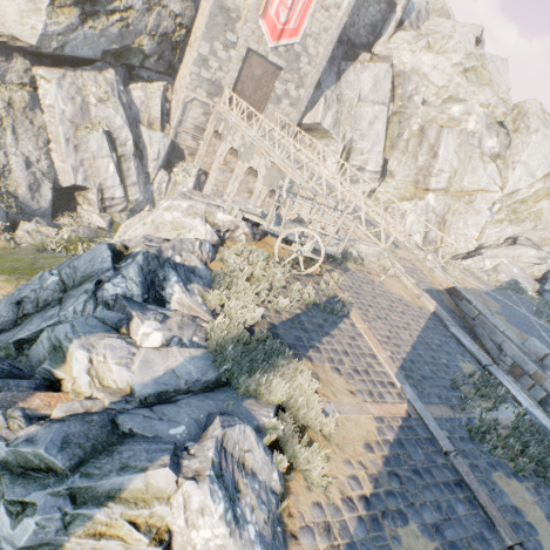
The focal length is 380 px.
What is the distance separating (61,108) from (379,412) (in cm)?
2334

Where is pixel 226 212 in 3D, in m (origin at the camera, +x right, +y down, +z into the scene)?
(-1.11, -1.44, 8.94)

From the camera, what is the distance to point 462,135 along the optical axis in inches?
1204

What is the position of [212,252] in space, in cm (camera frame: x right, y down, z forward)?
(-130, -45, 808)

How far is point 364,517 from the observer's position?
437 centimetres

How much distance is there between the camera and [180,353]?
4933 millimetres

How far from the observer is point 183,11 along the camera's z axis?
23.9 meters

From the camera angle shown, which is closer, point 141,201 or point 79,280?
point 79,280

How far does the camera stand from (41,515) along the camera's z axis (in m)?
2.65

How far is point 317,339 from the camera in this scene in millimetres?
7251

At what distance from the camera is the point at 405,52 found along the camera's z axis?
3182 centimetres

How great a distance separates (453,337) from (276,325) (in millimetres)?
6349

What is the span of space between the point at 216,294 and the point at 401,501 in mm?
4206

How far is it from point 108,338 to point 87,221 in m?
20.8

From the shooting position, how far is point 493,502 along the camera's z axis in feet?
18.2

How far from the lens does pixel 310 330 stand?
24.4ft

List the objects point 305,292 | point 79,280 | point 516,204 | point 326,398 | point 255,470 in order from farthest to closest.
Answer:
point 516,204 > point 305,292 > point 79,280 > point 326,398 > point 255,470

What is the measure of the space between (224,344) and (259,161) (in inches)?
710

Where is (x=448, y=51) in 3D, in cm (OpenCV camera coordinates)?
(1483, -1898, 3198)

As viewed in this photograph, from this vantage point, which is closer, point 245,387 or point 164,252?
point 245,387

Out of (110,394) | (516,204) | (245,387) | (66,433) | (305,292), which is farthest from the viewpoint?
(516,204)

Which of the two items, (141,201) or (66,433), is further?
(141,201)

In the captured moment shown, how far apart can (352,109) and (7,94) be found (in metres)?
23.3
